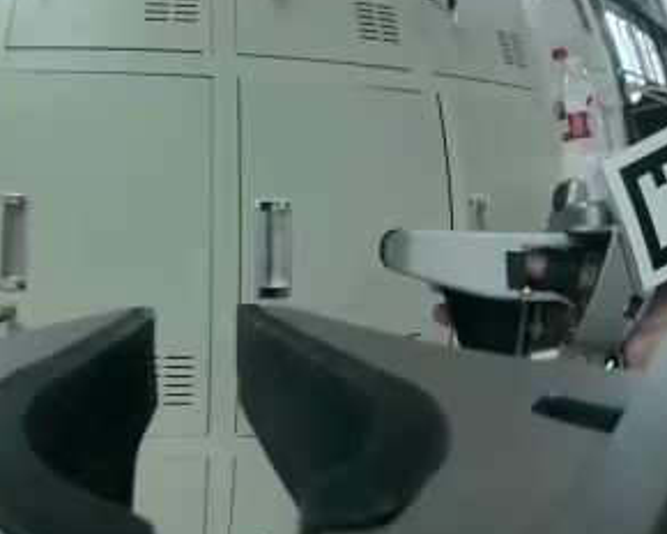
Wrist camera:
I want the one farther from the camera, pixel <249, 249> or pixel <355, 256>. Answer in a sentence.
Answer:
For pixel <249, 249> versus pixel <355, 256>, the deeper object is pixel <355, 256>.
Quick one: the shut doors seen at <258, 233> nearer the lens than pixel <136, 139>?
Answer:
no
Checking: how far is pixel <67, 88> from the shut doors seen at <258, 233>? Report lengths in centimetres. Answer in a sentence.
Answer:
The estimated distance from the shut doors seen at <258, 233> to pixel <67, 88> is 27.6cm.
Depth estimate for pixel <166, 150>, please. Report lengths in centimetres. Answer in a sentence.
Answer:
Pixel <166, 150> sits 32.7cm from the camera.
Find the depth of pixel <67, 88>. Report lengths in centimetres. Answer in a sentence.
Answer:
From the lens, pixel <67, 88> is about 26.4cm away.
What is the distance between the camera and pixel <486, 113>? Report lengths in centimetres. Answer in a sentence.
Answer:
The camera is separated from pixel <486, 113> by 52.4cm.
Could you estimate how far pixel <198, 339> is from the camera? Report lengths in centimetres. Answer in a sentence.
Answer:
By my estimate, pixel <198, 339> is 37.2cm from the camera.
